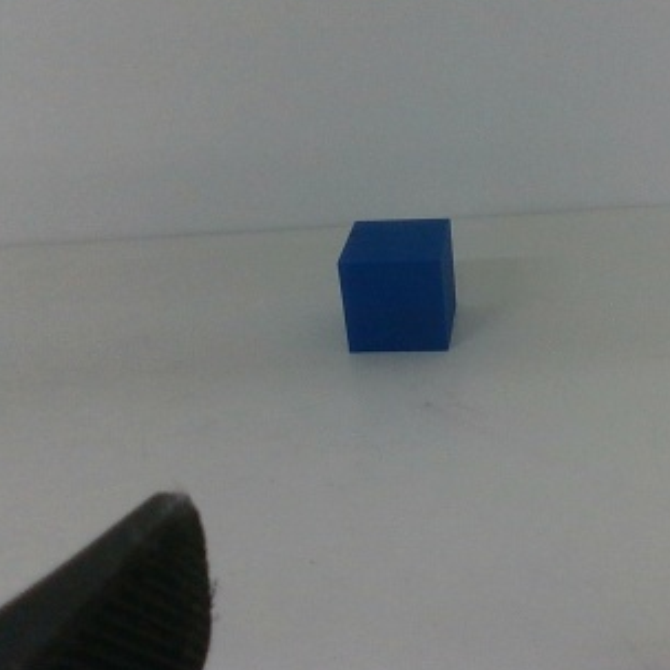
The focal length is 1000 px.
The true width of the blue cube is 6 cm.
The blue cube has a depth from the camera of 47 cm.
